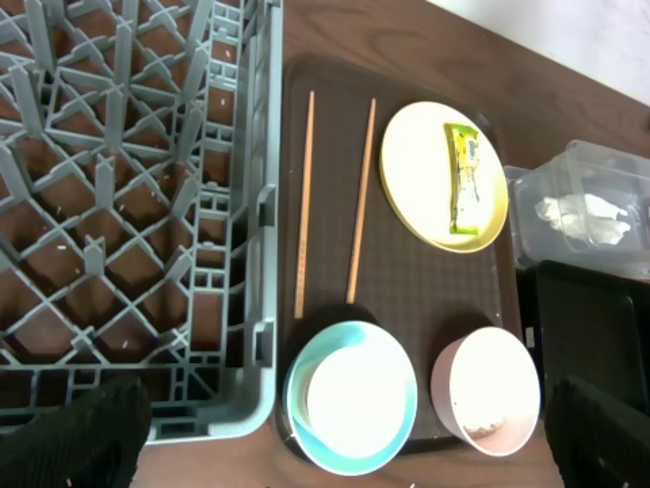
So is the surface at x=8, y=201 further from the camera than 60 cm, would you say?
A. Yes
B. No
B.

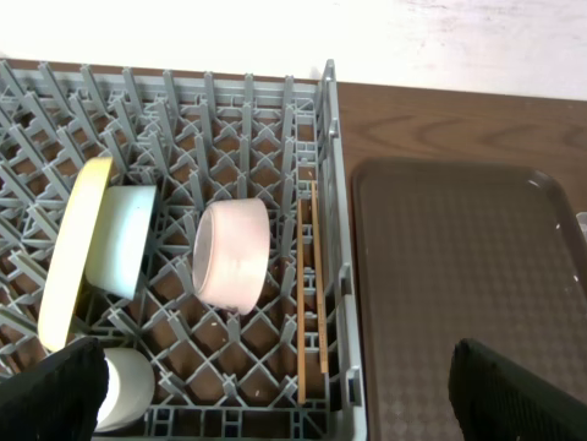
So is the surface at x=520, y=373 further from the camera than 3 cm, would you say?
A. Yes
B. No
A.

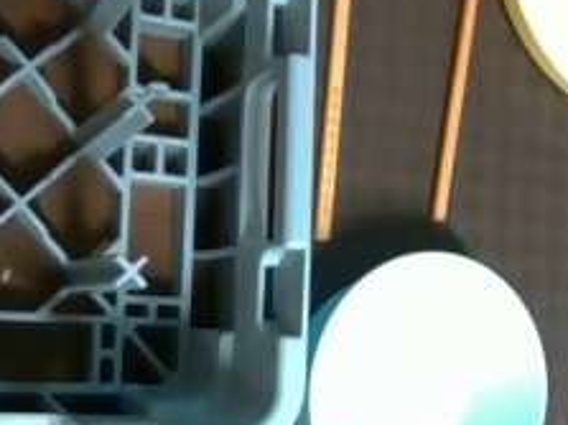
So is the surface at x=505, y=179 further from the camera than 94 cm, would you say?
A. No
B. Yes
A.

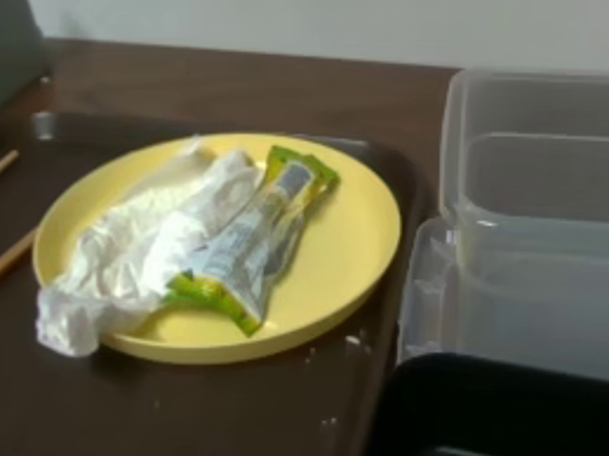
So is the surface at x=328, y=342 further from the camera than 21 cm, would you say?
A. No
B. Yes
B.

